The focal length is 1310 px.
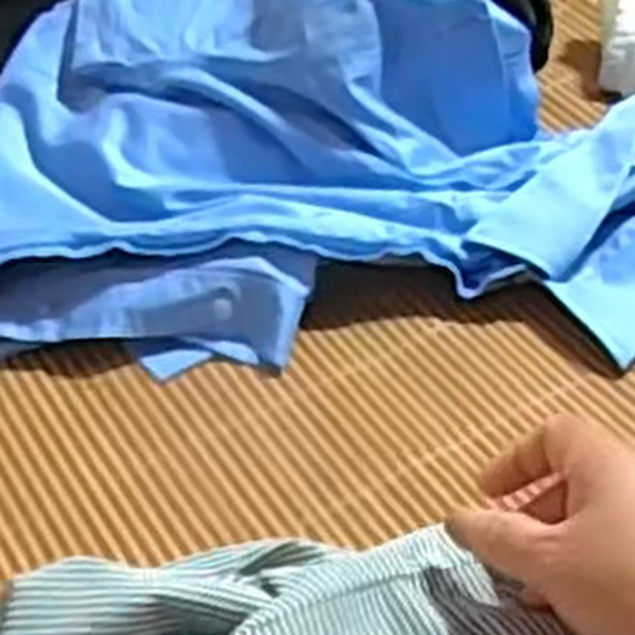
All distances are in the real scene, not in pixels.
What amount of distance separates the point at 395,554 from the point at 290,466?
92 mm

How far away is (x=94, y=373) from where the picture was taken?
0.636 m

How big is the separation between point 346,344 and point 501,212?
10.5 cm

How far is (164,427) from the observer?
0.604 m

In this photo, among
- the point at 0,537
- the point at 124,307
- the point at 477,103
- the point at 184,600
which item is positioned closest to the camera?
the point at 184,600

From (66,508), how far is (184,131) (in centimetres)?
22.9

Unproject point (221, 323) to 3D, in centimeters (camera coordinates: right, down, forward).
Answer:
(-4.5, 0.3, 63.0)

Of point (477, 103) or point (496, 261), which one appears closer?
point (496, 261)

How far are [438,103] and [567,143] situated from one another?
0.076m

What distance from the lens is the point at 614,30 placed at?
761mm

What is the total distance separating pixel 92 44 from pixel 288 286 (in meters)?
0.212

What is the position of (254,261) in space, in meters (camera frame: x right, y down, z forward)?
(-0.029, -0.026, 0.633)

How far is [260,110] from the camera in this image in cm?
70.3

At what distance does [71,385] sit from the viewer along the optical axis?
0.632 meters

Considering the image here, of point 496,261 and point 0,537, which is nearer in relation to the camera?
point 0,537

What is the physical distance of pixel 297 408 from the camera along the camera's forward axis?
606mm

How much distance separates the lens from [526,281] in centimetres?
63.8

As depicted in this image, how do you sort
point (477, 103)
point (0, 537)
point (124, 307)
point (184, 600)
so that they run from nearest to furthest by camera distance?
point (184, 600) → point (0, 537) → point (124, 307) → point (477, 103)

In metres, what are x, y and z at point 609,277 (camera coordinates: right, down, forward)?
(0.148, -0.020, 0.654)

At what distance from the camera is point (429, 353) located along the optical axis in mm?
625

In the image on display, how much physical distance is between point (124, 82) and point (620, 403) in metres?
0.335

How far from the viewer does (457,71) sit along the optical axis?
705 mm
